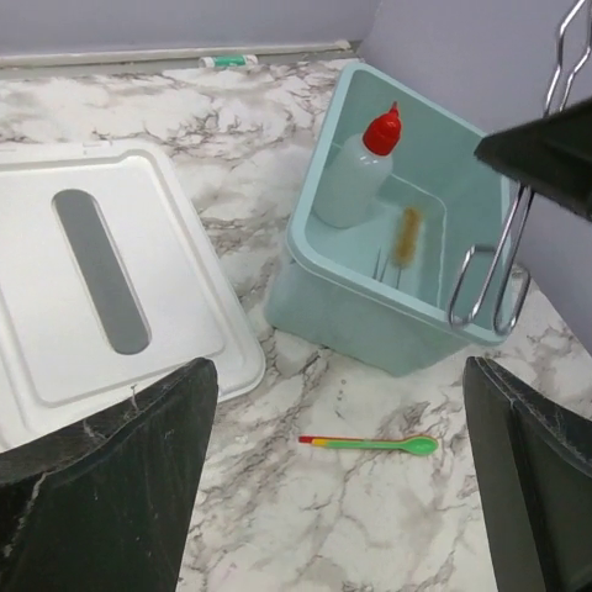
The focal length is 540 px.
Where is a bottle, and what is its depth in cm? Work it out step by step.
Pixel: (354, 175)
Endpoints: (327, 224), (395, 105)
Apparent size = sqrt((395 - 327)^2 + (224 - 105)^2) = 137 px
Real size ≈ 15.3 cm
Depth = focal length * real size / apparent size = 540 * 15.3 / 137 = 60.3 cm
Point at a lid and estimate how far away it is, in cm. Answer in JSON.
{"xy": [93, 299], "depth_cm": 44.2}
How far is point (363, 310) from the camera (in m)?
0.46
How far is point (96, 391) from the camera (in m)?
0.41
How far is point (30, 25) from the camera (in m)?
0.54
